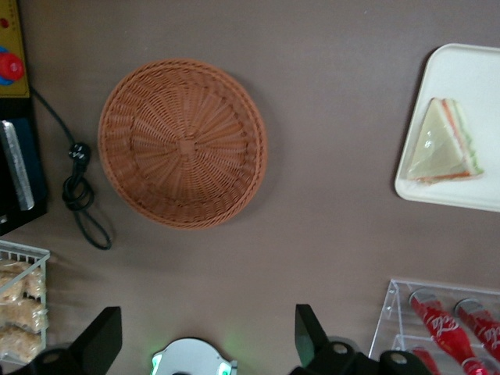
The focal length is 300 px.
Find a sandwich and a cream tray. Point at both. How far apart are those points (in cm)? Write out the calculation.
Sandwich: pixel (445, 144), depth ≈ 53.2 cm
Cream tray: pixel (469, 70), depth ≈ 49.7 cm
Difference across the image ≈ 11.8 cm
Depth difference = 53.2 - 49.7 = 3.5 cm
Distance = sqrt(difference across the image^2 + depth difference^2) = sqrt(11.8^2 + 3.5^2) = 12.3 cm
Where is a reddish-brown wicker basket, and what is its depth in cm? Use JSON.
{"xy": [183, 144], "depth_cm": 55.9}
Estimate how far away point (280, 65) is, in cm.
51.9
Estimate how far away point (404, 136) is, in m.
0.537
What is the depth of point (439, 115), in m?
0.519
